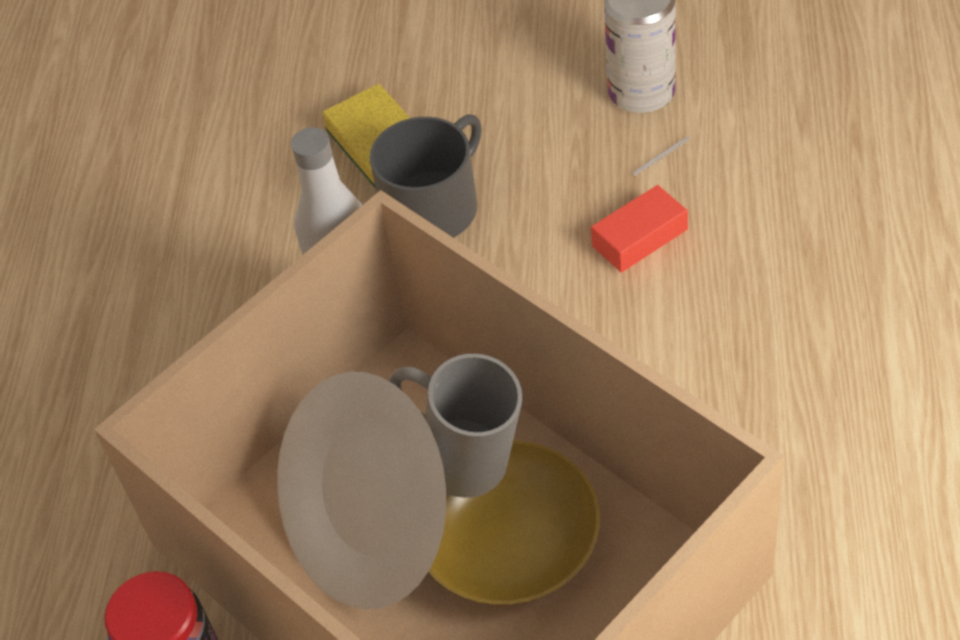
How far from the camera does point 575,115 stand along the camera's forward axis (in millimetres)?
1578

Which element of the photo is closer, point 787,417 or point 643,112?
point 787,417

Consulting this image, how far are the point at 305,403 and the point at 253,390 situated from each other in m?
0.05

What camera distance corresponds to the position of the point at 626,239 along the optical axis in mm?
1438

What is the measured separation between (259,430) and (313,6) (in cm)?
56.4

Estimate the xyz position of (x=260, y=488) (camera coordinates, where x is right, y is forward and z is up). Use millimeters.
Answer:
(-182, 1344, -140)

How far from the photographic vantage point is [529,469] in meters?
1.31

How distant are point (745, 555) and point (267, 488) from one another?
40.7 cm

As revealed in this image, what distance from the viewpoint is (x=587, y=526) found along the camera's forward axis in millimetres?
1268

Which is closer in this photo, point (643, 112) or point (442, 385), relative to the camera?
point (442, 385)

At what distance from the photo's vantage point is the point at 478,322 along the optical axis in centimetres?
131.7

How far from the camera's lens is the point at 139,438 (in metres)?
1.22

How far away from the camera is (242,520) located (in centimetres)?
132.7

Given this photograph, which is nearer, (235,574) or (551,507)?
(235,574)

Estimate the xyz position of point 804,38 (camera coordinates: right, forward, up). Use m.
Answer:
(0.323, 1.613, 0.281)

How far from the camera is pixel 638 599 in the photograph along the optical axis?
1064 millimetres

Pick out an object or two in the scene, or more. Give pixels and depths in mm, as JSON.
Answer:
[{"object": "mug", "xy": [428, 164], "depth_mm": 1537}, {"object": "bowl", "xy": [520, 530], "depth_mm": 1292}]

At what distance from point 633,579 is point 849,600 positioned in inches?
6.49
